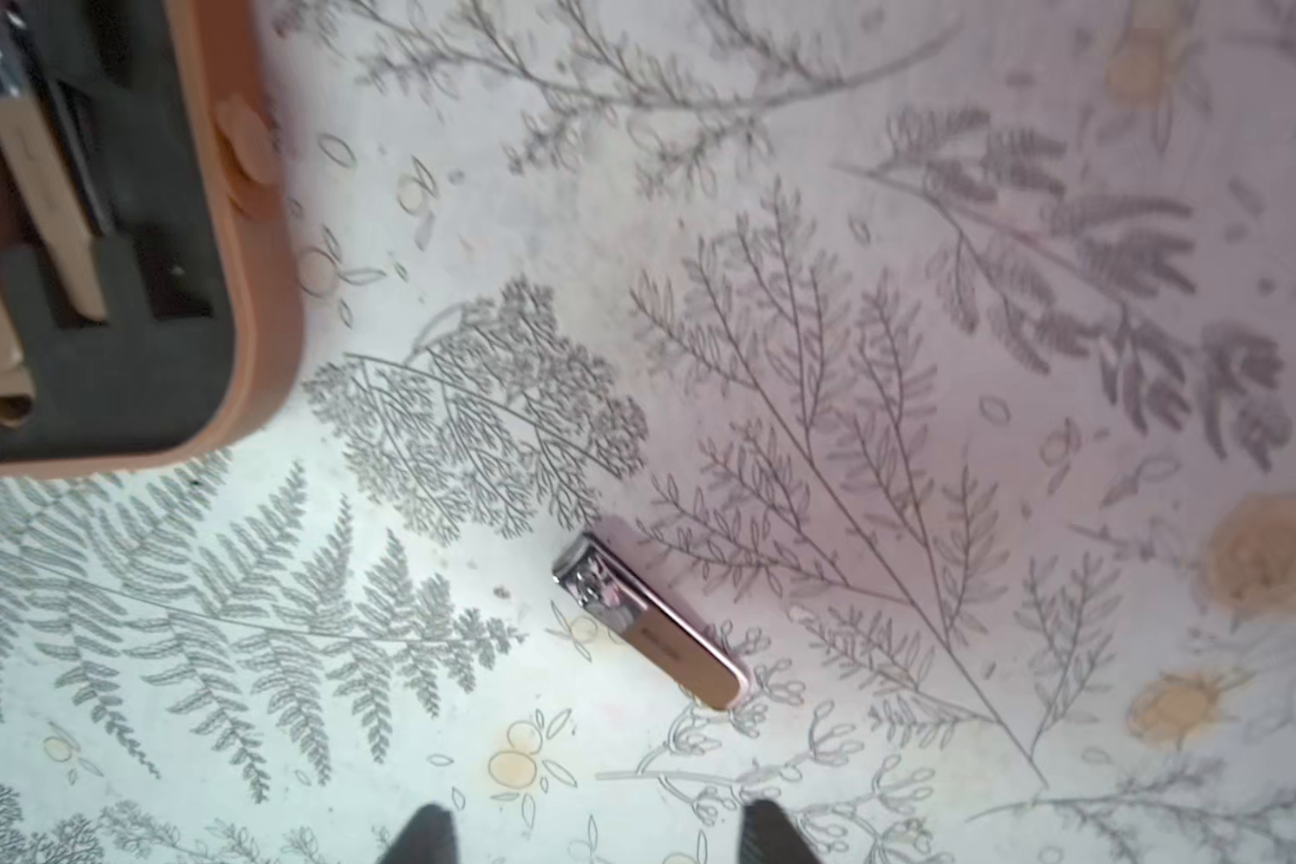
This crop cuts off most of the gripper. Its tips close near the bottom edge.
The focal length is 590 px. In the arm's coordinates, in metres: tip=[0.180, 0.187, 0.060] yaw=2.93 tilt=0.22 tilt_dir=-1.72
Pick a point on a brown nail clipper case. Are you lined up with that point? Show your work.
Brown nail clipper case: pixel (127, 392)
Spot straight below the gripper: (601, 668)
Error right in the image ~ -0.098 m
Error up in the image ~ 0.065 m
Image right, in the arm's axes = (cos(yaw), sin(yaw)) = (cos(2.93), sin(2.93)) = (-0.978, 0.210)
Image up, in the arm's axes = (-sin(yaw), cos(yaw)) = (-0.210, -0.978)
Move = error right * image right + error up * image up = -0.098 * (-0.978, 0.210) + 0.065 * (-0.210, -0.978) = (0.082, -0.084) m
Goal = tip + move = (0.180, 0.187) + (0.082, -0.084) = (0.262, 0.103) m
Length of the move = sqrt(0.082**2 + (-0.084)**2) = 0.117 m
Lined up (within 0.02 m)? 0.117 >= 0.02, so no
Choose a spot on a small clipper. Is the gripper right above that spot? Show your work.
Small clipper: pixel (589, 569)
Spot straight below the gripper: (601, 668)
Error right in the image ~ -0.002 m
Error up in the image ~ 0.028 m
Image right, in the arm's axes = (cos(yaw), sin(yaw)) = (cos(2.93), sin(2.93)) = (-0.978, 0.210)
Image up, in the arm's axes = (-sin(yaw), cos(yaw)) = (-0.210, -0.978)
Move = error right * image right + error up * image up = -0.002 * (-0.978, 0.210) + 0.028 * (-0.210, -0.978) = (-0.004, -0.028) m
Goal = tip + move = (0.180, 0.187) + (-0.004, -0.028) = (0.176, 0.159) m
Length of the move = sqrt((-0.004)**2 + (-0.028)**2) = 0.028 m
Lined up (within 0.02 m)? 0.028 >= 0.02, so no
